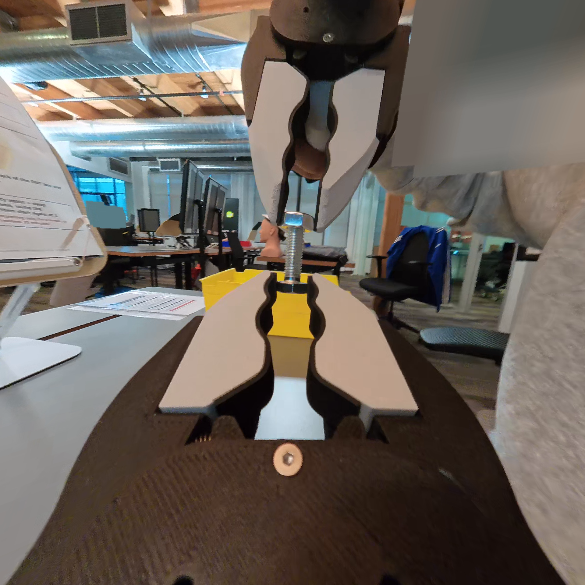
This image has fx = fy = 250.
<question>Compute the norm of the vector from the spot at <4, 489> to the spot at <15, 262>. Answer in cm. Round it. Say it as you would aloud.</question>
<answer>Twenty-three centimetres.</answer>
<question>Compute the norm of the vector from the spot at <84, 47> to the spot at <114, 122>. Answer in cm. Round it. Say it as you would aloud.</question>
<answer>Three hundred sixteen centimetres.</answer>
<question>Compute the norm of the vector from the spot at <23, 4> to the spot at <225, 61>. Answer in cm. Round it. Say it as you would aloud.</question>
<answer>Two hundred seventy-nine centimetres.</answer>
